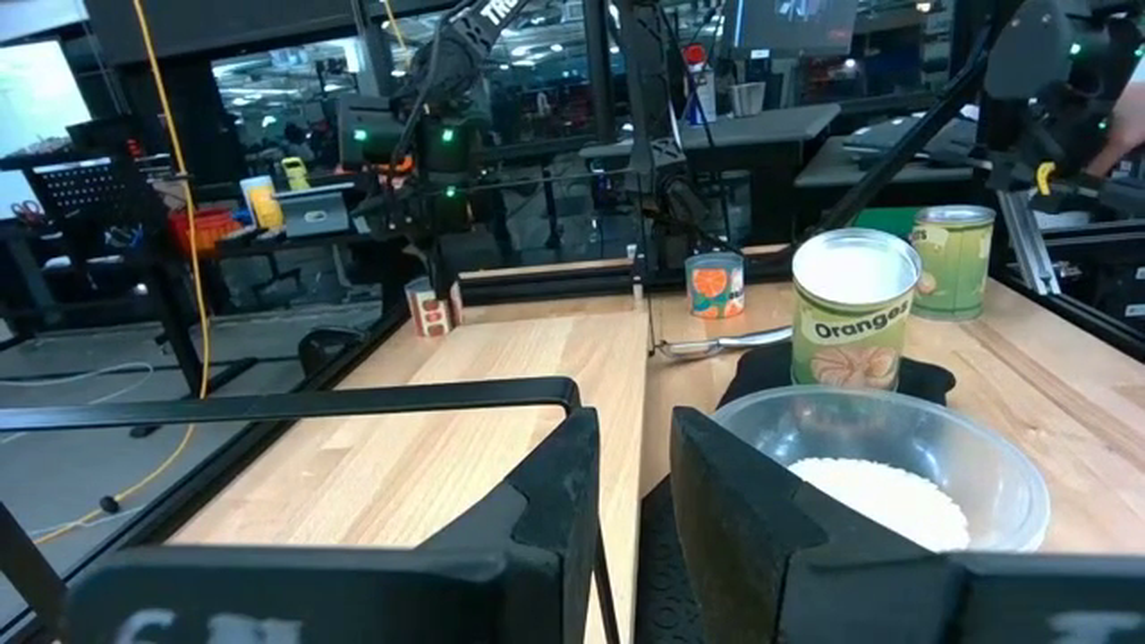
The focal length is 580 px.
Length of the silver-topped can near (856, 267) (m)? 0.095 meters.
